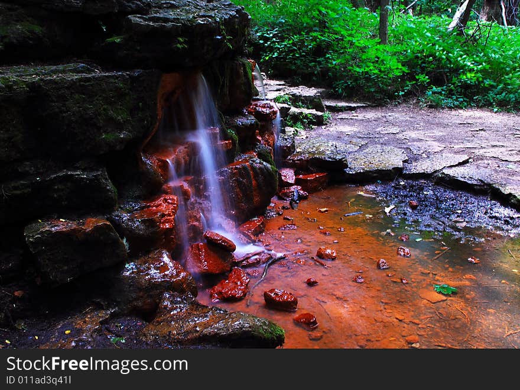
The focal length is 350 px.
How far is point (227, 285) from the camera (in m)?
3.057
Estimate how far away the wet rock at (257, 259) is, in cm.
350.2
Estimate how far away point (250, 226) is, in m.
4.066
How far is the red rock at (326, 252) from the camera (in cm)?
352.9
